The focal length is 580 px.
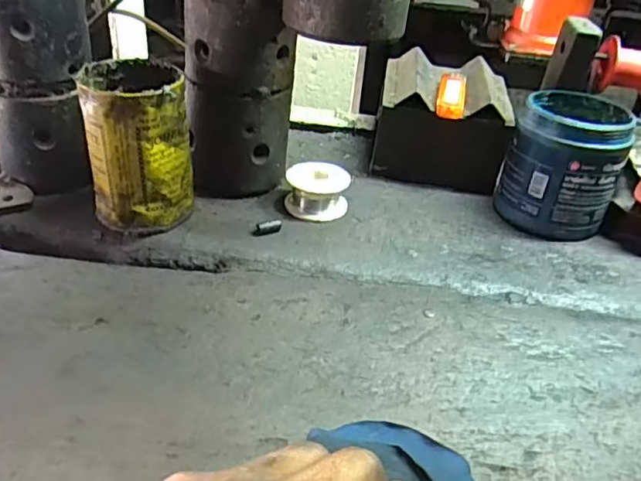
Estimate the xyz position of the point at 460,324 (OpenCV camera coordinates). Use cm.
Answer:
(9.5, 5.7, 39.3)

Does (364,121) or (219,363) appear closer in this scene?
(219,363)

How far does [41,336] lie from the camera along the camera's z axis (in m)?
0.359

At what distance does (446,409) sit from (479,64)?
37.4cm

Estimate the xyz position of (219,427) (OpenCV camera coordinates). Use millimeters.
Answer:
(-55, 102, 318)

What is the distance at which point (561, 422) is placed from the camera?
333 mm

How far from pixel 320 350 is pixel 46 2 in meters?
0.304

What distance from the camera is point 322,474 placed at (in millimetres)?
207

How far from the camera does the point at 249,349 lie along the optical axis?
0.367 meters

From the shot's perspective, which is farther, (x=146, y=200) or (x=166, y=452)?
(x=146, y=200)

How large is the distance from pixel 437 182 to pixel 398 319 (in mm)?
207

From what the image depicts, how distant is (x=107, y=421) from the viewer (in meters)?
0.316

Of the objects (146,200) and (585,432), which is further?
(146,200)

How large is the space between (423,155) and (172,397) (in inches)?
12.61

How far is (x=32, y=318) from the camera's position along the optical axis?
14.64 inches

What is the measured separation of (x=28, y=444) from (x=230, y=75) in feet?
0.930

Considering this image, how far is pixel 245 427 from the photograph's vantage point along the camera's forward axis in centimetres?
32.0

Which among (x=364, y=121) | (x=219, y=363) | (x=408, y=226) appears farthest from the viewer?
(x=364, y=121)

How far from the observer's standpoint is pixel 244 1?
1.365ft

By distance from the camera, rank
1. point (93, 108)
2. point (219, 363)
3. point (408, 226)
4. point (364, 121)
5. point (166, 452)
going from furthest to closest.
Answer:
point (364, 121)
point (408, 226)
point (93, 108)
point (219, 363)
point (166, 452)

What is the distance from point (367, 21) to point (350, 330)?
0.671 ft

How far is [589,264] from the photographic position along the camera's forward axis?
1.528 feet

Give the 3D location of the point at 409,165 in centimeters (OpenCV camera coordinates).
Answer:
(8.3, -7.1, 54.6)
